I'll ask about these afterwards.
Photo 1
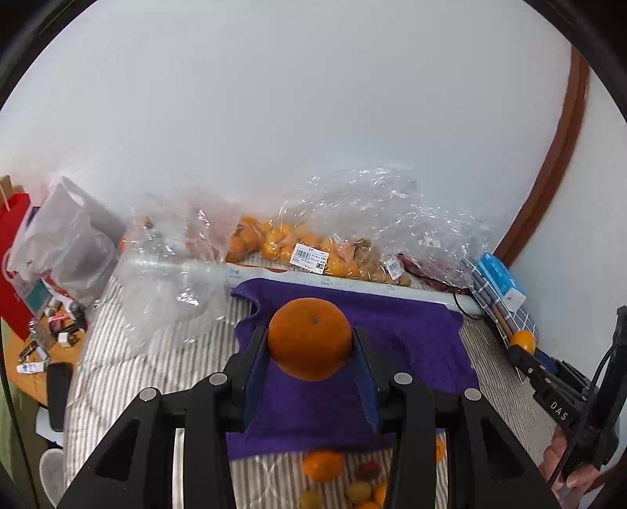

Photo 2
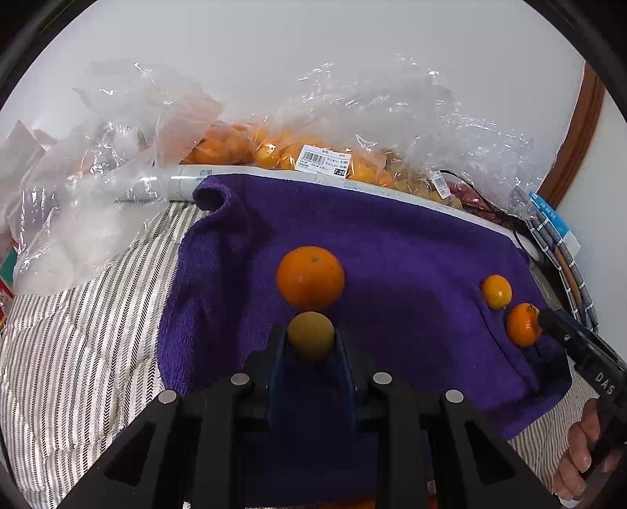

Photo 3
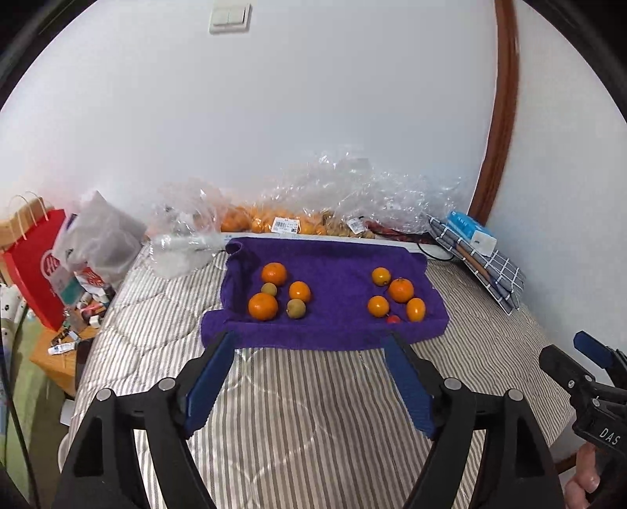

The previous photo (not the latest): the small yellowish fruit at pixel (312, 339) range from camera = 111 millimeters
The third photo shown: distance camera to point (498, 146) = 510 millimeters
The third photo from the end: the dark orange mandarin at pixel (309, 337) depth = 102 millimeters
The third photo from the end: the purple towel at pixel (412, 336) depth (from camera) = 349 millimeters
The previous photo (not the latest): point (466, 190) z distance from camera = 310 millimeters
